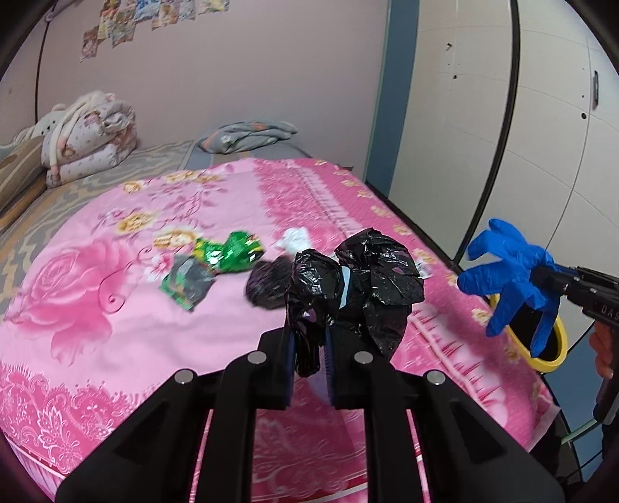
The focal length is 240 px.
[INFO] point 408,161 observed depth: 134.9 cm
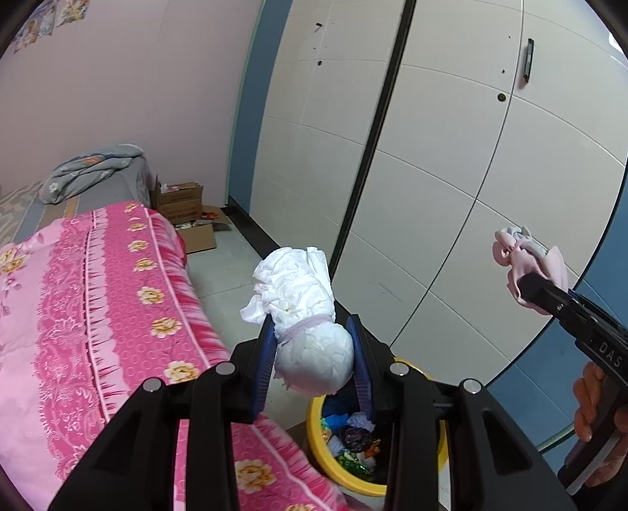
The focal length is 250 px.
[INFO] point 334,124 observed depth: 84.4 cm
